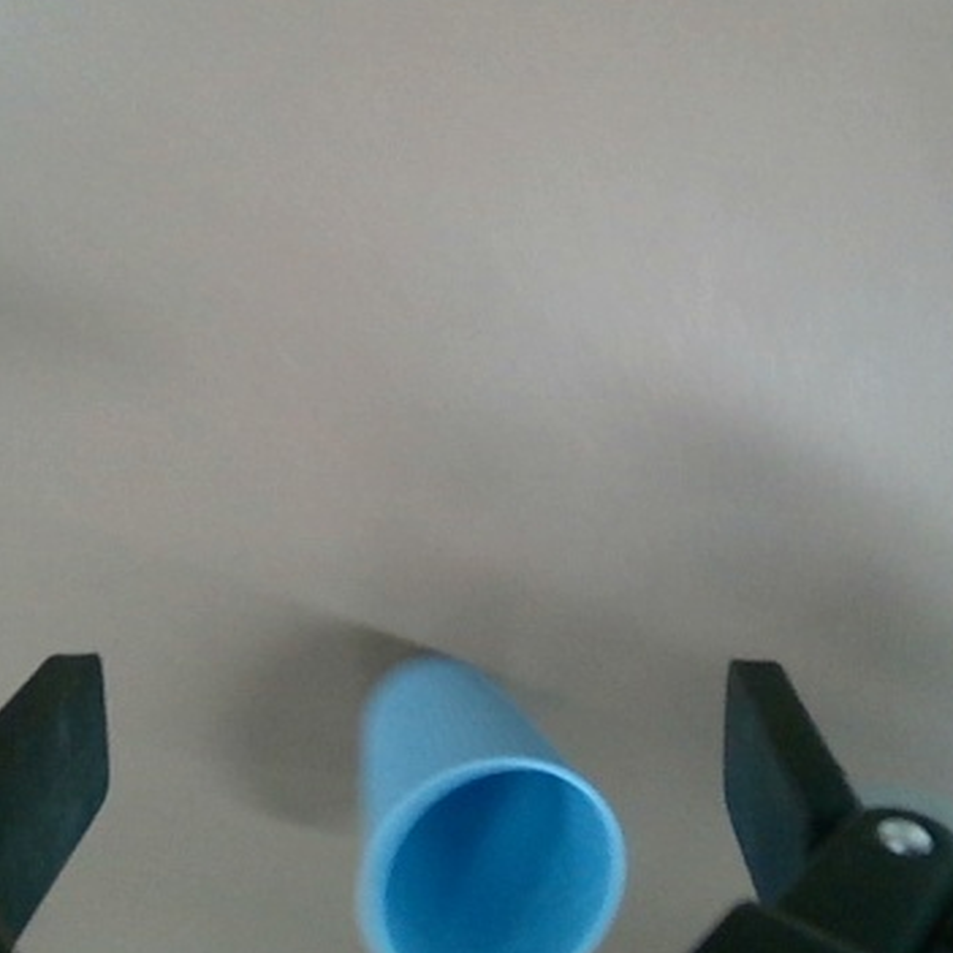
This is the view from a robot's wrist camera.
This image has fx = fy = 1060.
<question>gap between jaw tips and the cup at x=522, y=870?</question>
<answer>245 mm</answer>
